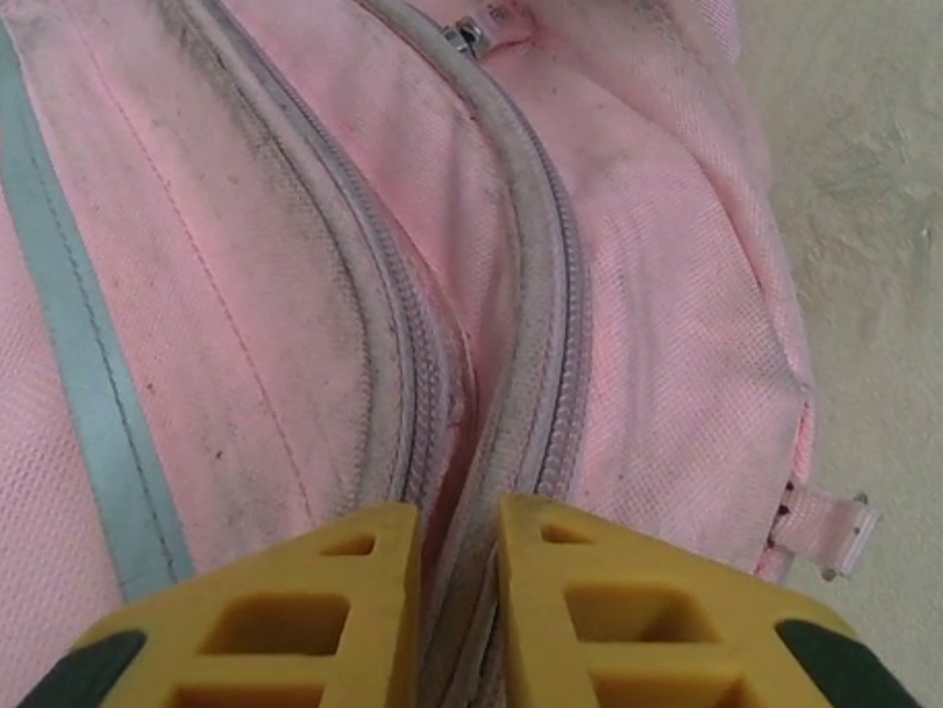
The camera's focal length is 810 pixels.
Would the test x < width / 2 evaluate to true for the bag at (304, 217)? yes
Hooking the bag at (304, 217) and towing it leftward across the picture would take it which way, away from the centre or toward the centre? away from the centre
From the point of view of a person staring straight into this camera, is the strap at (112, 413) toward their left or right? right
